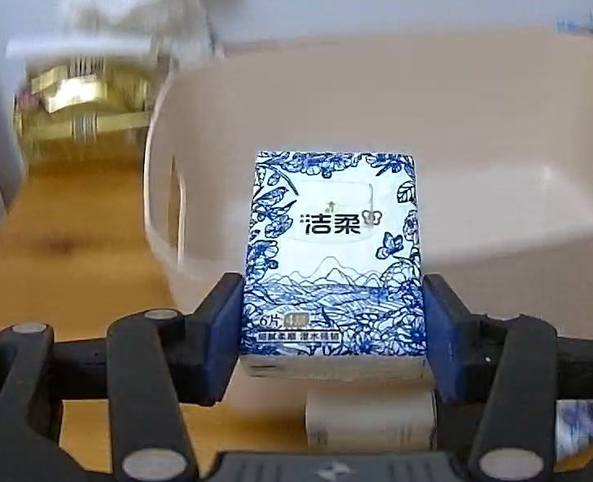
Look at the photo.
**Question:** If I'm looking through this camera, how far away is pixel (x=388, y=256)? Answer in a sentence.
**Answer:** In camera coordinates, pixel (x=388, y=256) has a depth of 152 mm.

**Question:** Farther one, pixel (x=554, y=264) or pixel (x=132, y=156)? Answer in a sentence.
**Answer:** As for pixel (x=554, y=264) and pixel (x=132, y=156), the farther away is pixel (x=132, y=156).

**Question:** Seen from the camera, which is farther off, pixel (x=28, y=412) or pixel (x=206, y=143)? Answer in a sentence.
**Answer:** Comparing pixel (x=206, y=143) and pixel (x=28, y=412), the more distant object is pixel (x=206, y=143).

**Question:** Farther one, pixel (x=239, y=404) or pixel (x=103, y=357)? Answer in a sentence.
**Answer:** Comparing how far pixel (x=239, y=404) and pixel (x=103, y=357) are from the camera, the farther is pixel (x=239, y=404).

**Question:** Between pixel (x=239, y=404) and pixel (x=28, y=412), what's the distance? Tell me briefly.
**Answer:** Straight-line distance, pixel (x=239, y=404) to pixel (x=28, y=412): 230 mm.

